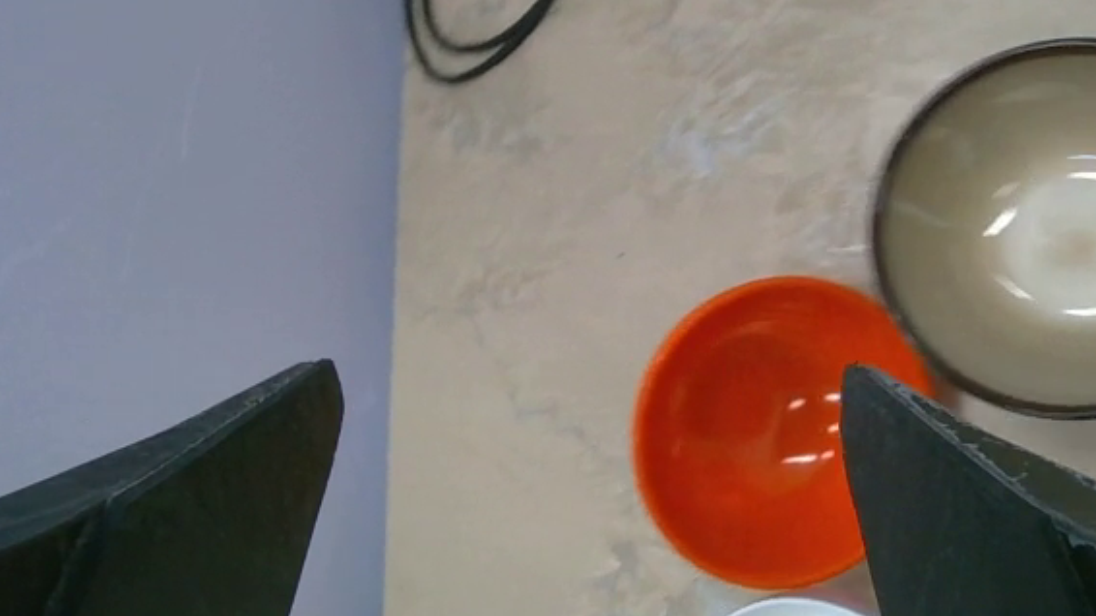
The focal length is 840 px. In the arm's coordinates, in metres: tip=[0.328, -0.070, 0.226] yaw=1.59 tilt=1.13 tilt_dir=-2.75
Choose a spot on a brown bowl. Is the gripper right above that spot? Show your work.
Brown bowl: pixel (1081, 235)
Spot straight below the gripper: (951, 378)
Error right in the picture ≈ 0.049 m
Error up in the picture ≈ 0.050 m
Picture right, in the arm's axes = (cos(yaw), sin(yaw)) = (cos(1.59), sin(1.59)) = (-0.019, 1.000)
Picture up, in the arm's axes = (-sin(yaw), cos(yaw)) = (-1.000, -0.019)
Move = error right × picture right + error up × picture up = 0.049 × (-0.019, 1.000) + 0.050 × (-1.000, -0.019) = (-0.051, 0.048) m
New position = tip + move = (0.328, -0.070) + (-0.051, 0.048) = (0.277, -0.022) m
Distance to move = √((-0.051)² + 0.048²) = 0.070 m
Lined up (within 0.02 m)? 0.070 ≥ 0.02, so no
